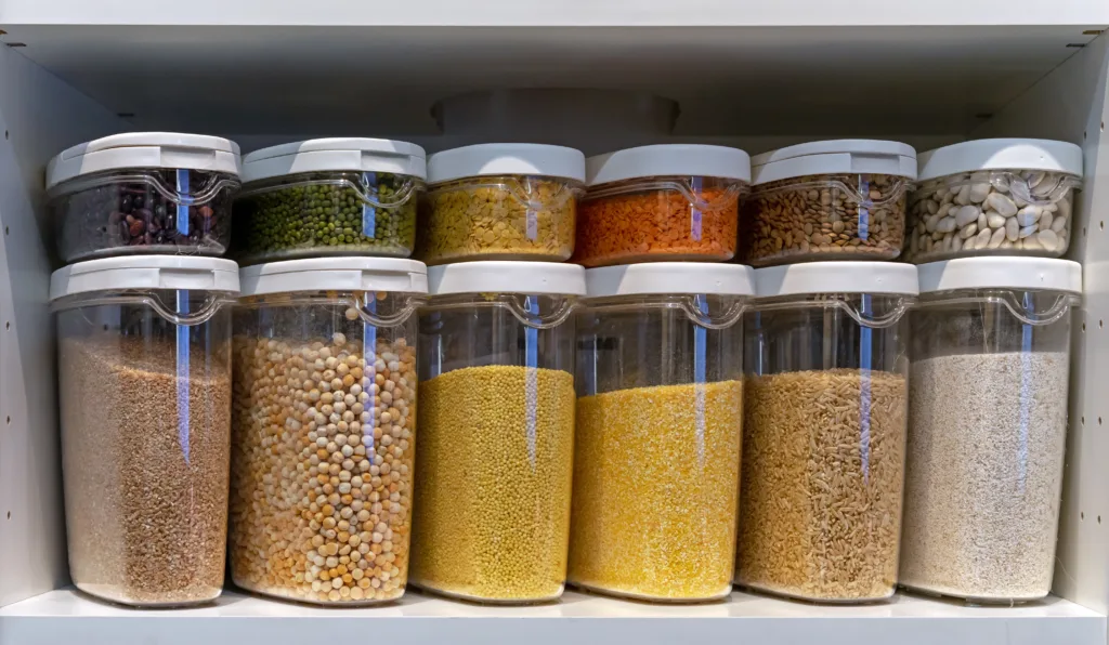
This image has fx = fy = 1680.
How wide do my fingers need to spread to hold the plastic container located at column 146, row 424? No need to be exact. 9 cm
Guess the length of the plastic container located at column 146, row 424. No need to be exact. 18 cm
